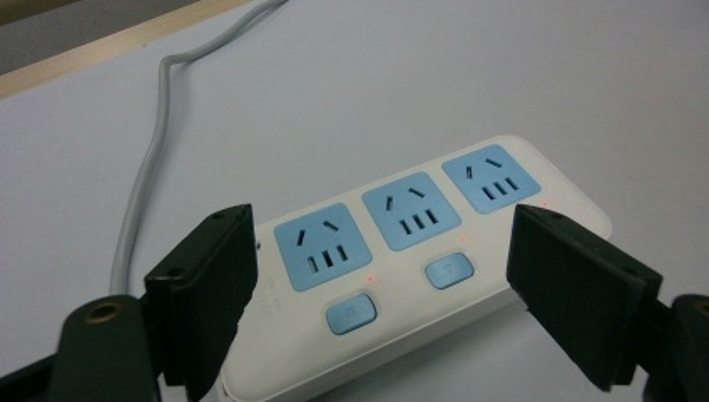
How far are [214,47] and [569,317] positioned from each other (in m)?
0.33

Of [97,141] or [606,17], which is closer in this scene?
[97,141]

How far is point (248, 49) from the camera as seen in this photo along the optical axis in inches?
12.21

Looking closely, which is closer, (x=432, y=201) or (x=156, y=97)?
(x=432, y=201)

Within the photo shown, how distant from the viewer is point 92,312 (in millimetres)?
64

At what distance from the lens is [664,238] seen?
178mm

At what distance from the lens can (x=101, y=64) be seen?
1.022ft

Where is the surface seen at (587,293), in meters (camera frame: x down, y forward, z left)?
(0.019, 0.072, -0.047)

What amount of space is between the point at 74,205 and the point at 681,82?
40.4 centimetres

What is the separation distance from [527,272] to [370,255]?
70mm

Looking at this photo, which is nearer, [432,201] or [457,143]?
[432,201]

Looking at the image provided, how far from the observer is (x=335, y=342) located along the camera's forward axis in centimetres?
13.1

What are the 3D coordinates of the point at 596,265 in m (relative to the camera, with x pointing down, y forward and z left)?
(0.012, 0.070, -0.047)

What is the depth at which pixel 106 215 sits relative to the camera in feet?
0.69

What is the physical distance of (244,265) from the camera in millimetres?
89

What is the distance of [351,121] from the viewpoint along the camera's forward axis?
0.25 m

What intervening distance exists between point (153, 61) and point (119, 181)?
5.45 inches

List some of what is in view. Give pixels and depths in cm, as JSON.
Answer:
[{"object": "power strip", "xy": [402, 258], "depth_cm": 14.8}]
